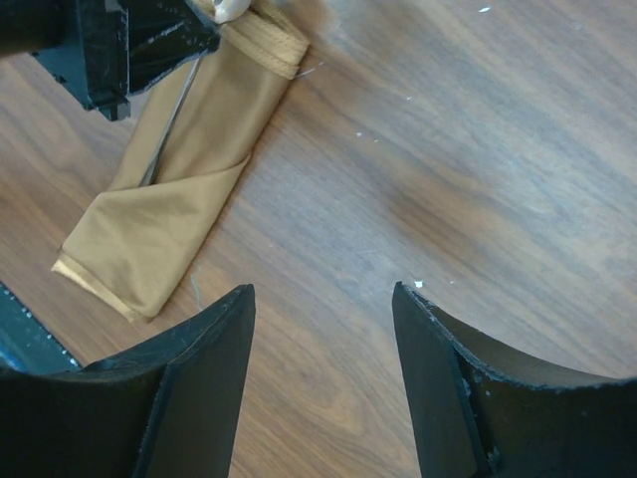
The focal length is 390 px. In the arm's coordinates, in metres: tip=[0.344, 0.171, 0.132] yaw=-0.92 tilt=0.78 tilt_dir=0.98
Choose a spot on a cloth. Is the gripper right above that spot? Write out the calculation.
Cloth: pixel (131, 248)
Where the gripper would land: (380, 247)
Offset right in the image ≈ -0.203 m
Offset up in the image ≈ -0.009 m
Image right, in the arm's axes = (cos(yaw), sin(yaw)) = (cos(-0.92), sin(-0.92)) = (0.606, -0.796)
Image up, in the arm's axes = (-sin(yaw), cos(yaw)) = (0.796, 0.606)
Move = offset right · image right + offset up · image up = -0.203 · (0.606, -0.796) + (-0.009) · (0.796, 0.606) = (-0.130, 0.156) m
Target = tip + move = (0.344, 0.171) + (-0.130, 0.156) = (0.214, 0.327) m
Distance to move = √((-0.130)² + 0.156²) = 0.203 m
Lined up (within 0.02 m)? 0.203 ≥ 0.02, so no
